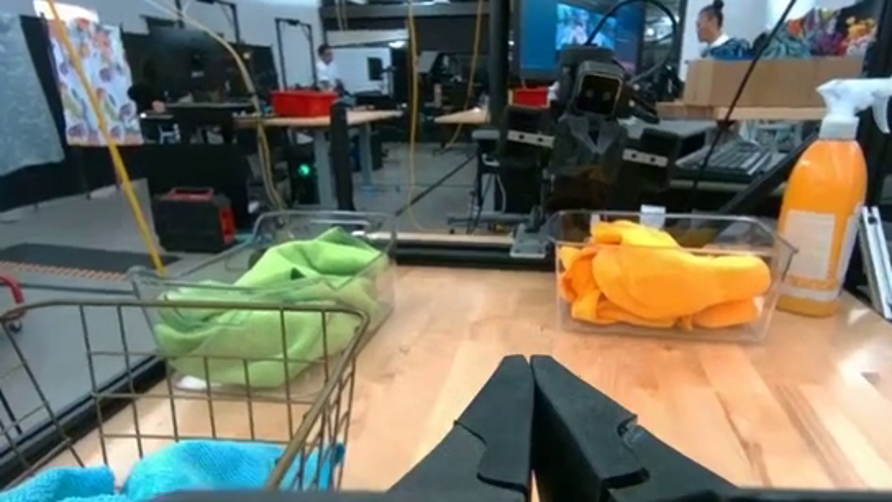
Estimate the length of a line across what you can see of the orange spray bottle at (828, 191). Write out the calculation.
Real size ≈ 26.0 cm
Edges: (792, 312), (863, 78)
Apparent size = √((863 - 792)² + (312 - 78)²) = 245 px
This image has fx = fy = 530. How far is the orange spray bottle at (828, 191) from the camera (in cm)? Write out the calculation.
Depth = focal length · real size / apparent size = 530 · 26.0 / 245 = 56.2 cm
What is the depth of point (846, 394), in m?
0.46
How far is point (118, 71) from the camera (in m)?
5.04
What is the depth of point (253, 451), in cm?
27.7
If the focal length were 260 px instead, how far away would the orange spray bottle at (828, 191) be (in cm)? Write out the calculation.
Depth = focal length · real size / apparent size = 260 · 26.0 / 245 = 27.6 cm
